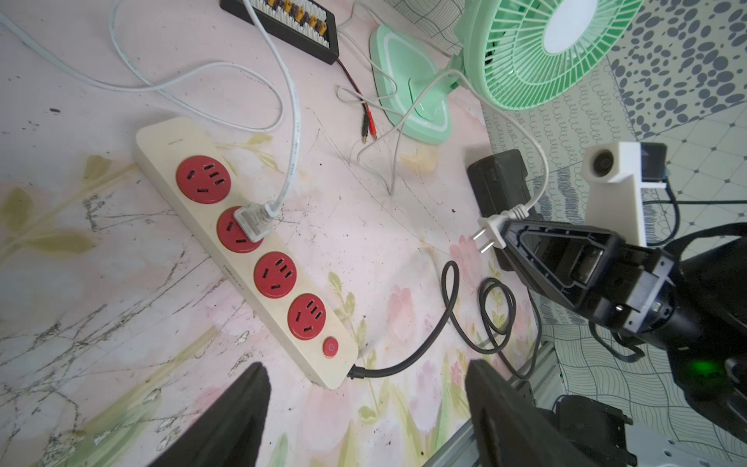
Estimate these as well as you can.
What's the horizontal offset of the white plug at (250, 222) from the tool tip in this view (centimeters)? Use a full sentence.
Compared with the fingertips, the white plug at (250, 222) sits off to the side by 9.1cm to the left.
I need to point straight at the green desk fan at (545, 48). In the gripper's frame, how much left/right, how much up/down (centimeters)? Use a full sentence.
Aligning the claw with the green desk fan at (545, 48) in the gripper's own frame takes 21.7cm to the right and 12.6cm up.
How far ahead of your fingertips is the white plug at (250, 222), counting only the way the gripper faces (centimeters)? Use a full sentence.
Depth-wise, along the approach, the white plug at (250, 222) lies in front of the fingers by 12.0cm.
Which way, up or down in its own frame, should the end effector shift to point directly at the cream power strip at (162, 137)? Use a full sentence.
To aim directly at the cream power strip at (162, 137), the end effector must shift, in its own frame, up.
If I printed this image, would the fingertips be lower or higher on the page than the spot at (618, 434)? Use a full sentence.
The fingertips are higher in the image.
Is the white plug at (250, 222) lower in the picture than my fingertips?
No.
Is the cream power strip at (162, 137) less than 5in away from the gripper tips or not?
no
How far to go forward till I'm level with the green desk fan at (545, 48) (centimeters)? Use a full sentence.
Moving straight along its axis, the tool tip reaches the level of the green desk fan at (545, 48) after 31.5cm.
